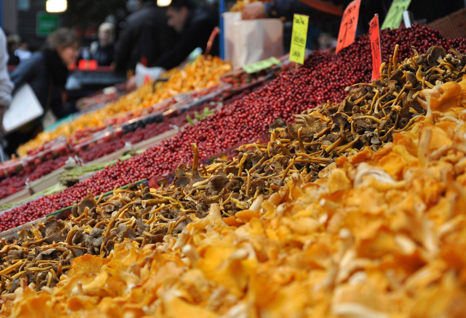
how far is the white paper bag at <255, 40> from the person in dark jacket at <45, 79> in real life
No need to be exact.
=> Around 5 feet.
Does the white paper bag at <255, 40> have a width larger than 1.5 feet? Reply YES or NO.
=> NO.
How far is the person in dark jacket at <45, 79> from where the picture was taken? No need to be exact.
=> Around 13 feet.
